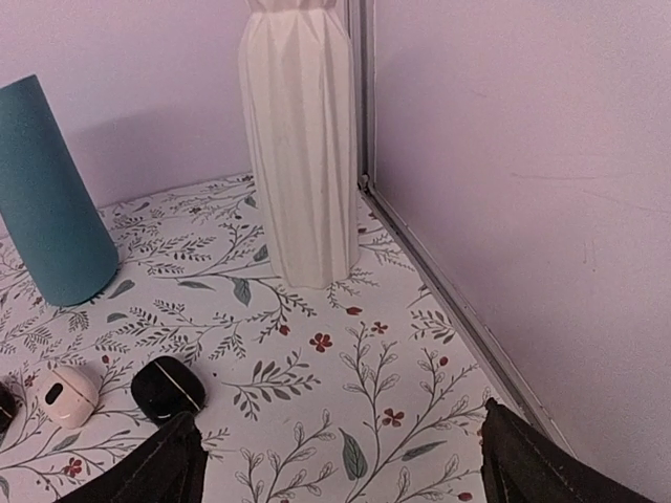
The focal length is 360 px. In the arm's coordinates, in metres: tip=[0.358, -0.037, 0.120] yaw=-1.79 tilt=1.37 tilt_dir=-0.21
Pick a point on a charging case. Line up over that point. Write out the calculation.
Charging case: pixel (166, 390)
Spot straight below the gripper: below the picture
Offset right in the picture ≈ -0.115 m
Offset up in the picture ≈ 0.064 m
Picture right, in the arm's axes = (cos(yaw), sin(yaw)) = (cos(-1.79), sin(-1.79)) = (-0.217, -0.976)
Picture up, in the arm's axes = (-sin(yaw), cos(yaw)) = (0.976, -0.217)
Move = offset right × picture right + offset up × picture up = -0.115 × (-0.217, -0.976) + 0.064 × (0.976, -0.217) = (0.087, 0.098) m
Goal = tip + move = (0.358, -0.037) + (0.087, 0.098) = (0.445, 0.061) m
Distance to move = √(0.087² + 0.098²) = 0.131 m
Lined up to begin with (within 0.02 m)? 0.131 ≥ 0.02, so no
